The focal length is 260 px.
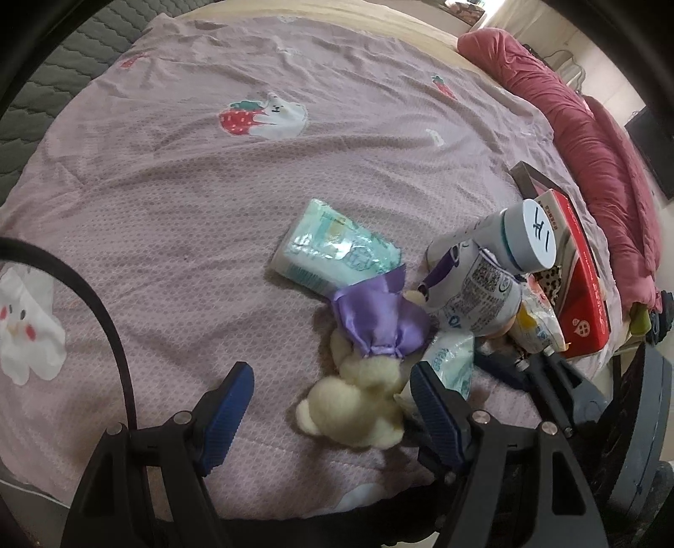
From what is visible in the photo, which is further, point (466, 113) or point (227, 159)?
point (466, 113)

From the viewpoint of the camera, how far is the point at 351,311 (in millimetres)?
141

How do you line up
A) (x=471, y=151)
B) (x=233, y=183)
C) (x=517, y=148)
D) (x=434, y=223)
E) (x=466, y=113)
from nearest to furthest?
(x=233, y=183), (x=434, y=223), (x=471, y=151), (x=466, y=113), (x=517, y=148)

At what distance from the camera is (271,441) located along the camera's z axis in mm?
133

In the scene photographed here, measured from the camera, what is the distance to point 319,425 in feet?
0.432

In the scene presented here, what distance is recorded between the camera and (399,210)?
0.212 metres

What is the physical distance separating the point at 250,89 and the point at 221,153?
5.07 inches

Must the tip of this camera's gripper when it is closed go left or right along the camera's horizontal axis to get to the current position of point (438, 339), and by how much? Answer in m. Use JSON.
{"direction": "right", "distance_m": 0.057}

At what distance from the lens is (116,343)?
0.119 meters

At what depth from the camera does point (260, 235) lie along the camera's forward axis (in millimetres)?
167

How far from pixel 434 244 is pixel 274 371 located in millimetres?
166

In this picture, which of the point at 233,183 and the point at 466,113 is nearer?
the point at 233,183

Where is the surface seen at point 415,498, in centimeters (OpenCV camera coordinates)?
(6.5, 16.2, 14.9)

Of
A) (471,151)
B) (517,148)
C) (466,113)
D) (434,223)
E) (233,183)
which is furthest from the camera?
(517,148)

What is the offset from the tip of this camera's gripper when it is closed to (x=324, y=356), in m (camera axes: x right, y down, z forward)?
(-0.006, 0.004, 0.026)

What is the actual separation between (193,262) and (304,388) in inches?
4.19

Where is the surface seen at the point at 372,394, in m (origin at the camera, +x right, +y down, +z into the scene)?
(0.020, 0.053, 0.128)

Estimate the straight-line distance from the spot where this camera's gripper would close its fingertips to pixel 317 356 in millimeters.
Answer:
27

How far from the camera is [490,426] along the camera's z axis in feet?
0.215

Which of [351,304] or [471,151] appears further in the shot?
[471,151]

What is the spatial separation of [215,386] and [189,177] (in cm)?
14.9

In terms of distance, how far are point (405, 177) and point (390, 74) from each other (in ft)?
0.876

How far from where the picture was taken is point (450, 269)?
0.459 feet

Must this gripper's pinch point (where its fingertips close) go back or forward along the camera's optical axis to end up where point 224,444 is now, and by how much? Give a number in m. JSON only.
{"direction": "back", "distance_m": 0.054}

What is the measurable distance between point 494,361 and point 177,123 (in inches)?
13.43

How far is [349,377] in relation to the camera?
0.443ft

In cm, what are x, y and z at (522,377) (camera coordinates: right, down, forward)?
(12.8, 5.7, 13.4)
